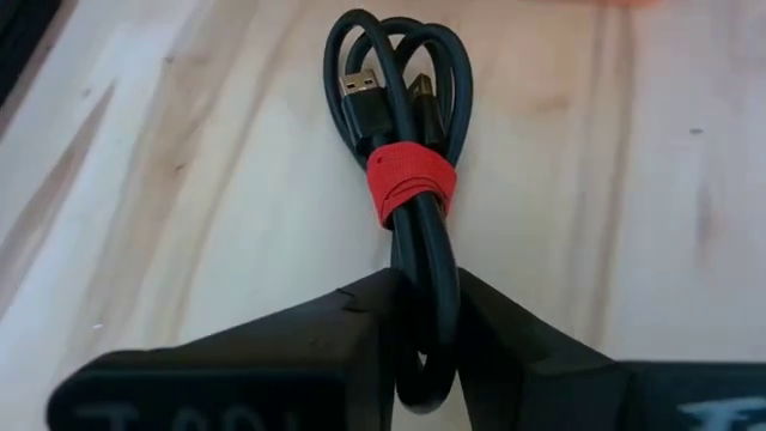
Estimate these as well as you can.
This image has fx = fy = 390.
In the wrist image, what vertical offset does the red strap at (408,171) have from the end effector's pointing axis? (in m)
0.032 m up.
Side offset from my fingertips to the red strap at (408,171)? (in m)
0.004 m left.
